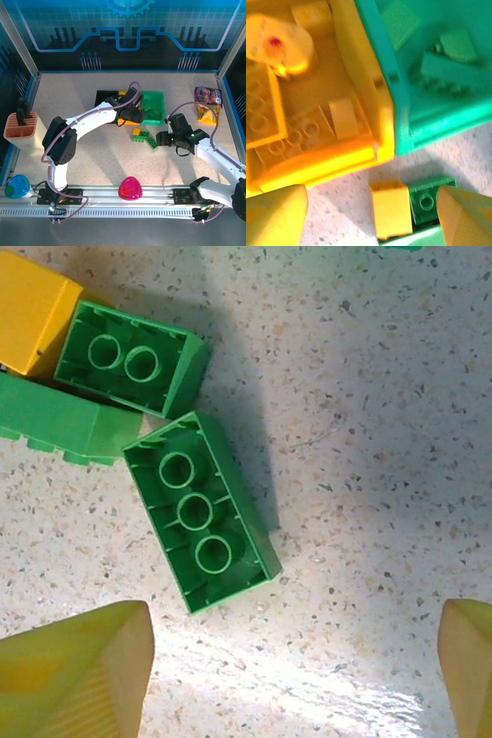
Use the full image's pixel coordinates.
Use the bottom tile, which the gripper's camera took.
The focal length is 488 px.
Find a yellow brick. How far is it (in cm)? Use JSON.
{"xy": [19, 313], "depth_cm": 17.5}
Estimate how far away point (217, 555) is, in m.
0.17
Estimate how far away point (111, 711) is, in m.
0.07
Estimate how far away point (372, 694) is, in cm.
17.4
